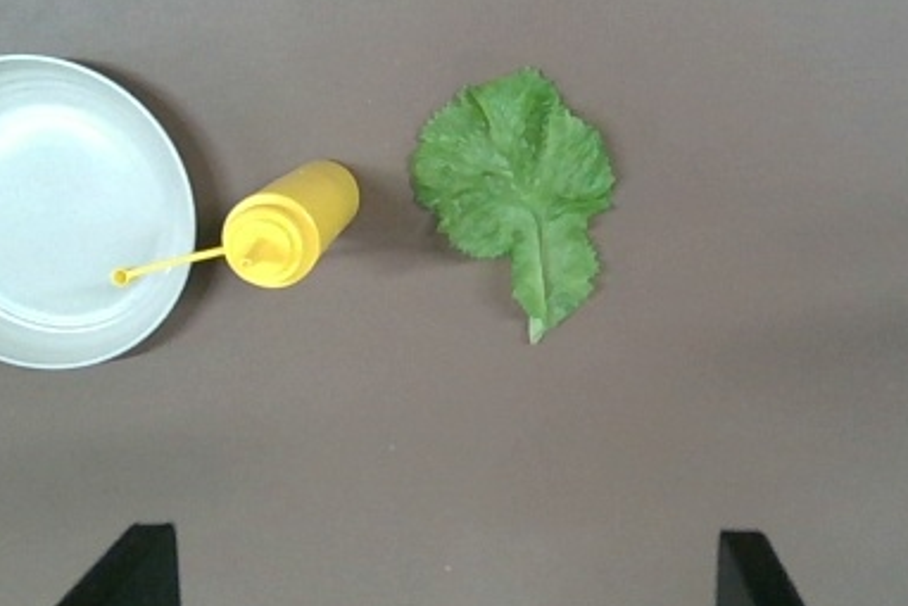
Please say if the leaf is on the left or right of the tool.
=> right
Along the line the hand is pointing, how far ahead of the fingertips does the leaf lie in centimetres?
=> 41.1
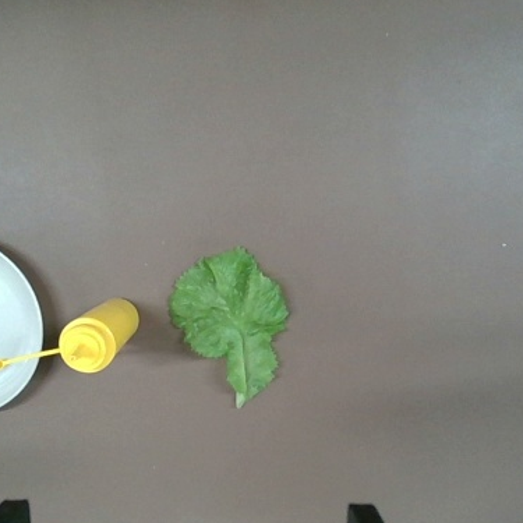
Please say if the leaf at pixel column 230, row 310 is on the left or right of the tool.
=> right
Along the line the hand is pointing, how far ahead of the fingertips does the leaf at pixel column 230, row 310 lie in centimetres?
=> 41.4
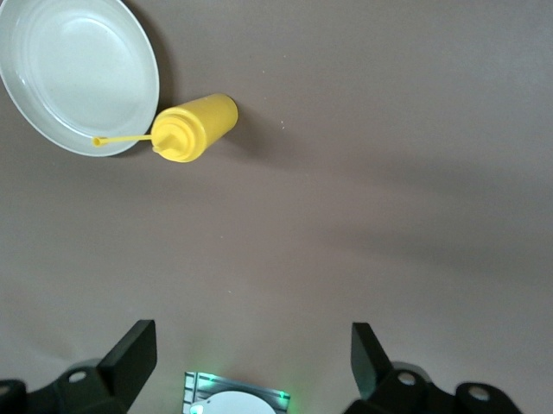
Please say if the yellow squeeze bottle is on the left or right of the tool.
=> left
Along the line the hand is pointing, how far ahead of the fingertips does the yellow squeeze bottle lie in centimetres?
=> 12.4
